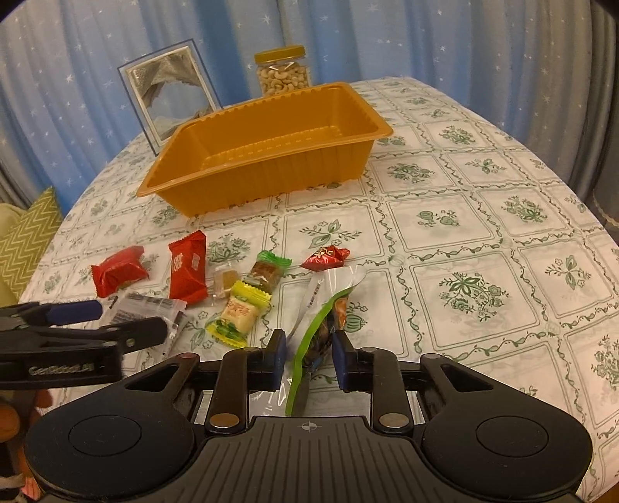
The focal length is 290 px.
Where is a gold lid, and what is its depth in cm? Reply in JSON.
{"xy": [291, 51], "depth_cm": 39.7}
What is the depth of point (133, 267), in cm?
24.6
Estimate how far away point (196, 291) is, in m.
0.22
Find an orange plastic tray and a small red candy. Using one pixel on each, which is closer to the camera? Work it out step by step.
Orange plastic tray: at (218, 149), depth ≈ 41.8 cm
Small red candy: at (329, 257), depth ≈ 21.7 cm
Compare the depths: 21.7 < 41.8
Closer: small red candy
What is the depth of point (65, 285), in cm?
28.6
